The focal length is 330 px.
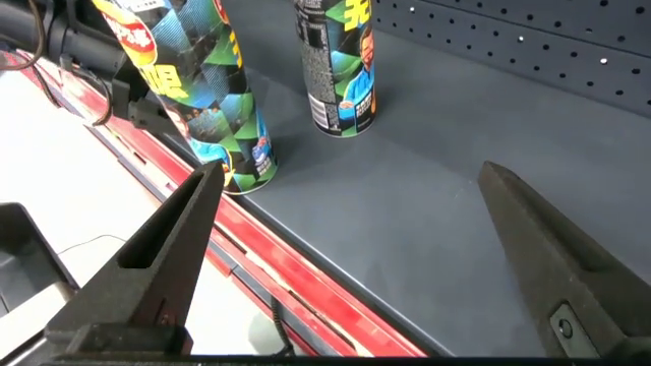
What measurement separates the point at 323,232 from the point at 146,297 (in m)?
0.204

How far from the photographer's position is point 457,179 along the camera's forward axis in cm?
28.4

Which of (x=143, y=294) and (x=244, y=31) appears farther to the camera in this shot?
(x=244, y=31)

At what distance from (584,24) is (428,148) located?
0.176 meters

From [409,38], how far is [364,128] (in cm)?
17.7

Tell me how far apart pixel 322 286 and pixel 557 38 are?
31.9cm

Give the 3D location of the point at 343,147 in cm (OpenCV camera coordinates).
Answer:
(1.7, -3.4, 31.7)

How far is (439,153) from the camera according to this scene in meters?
0.302

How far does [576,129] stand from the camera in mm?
306

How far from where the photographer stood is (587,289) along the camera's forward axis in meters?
0.069

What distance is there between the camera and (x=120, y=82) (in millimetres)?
293

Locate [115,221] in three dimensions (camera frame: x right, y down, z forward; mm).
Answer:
(-878, 158, 1371)

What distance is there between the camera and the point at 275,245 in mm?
276

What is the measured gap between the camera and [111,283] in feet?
0.226

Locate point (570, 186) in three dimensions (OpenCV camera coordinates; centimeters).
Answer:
(20.1, 0.3, 27.1)

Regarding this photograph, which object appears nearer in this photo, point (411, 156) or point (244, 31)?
point (411, 156)

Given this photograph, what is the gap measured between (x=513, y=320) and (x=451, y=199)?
9.7 cm

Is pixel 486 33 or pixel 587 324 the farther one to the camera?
pixel 486 33

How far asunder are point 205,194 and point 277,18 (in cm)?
46.6

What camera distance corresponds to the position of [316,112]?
31.8 cm

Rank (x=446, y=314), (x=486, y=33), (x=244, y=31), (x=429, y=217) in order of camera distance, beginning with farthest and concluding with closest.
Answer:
1. (x=244, y=31)
2. (x=486, y=33)
3. (x=429, y=217)
4. (x=446, y=314)

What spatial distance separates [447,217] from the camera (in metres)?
0.264

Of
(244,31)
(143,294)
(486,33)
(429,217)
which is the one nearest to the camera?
(143,294)
